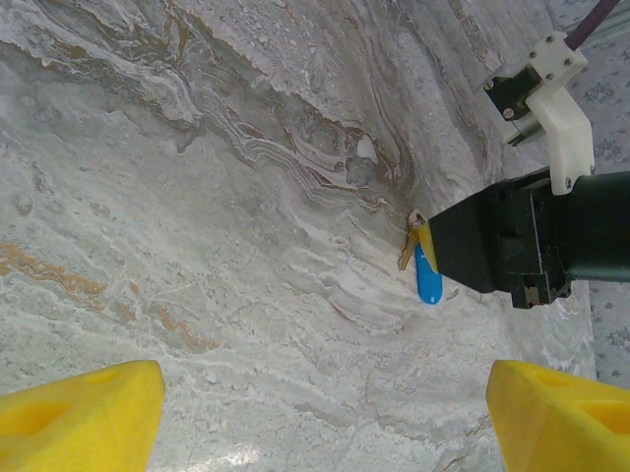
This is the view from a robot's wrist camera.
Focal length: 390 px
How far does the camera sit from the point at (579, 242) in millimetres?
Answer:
189 millimeters
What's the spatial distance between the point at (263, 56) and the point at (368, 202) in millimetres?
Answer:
111 millimeters
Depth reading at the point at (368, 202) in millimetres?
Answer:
261 millimeters
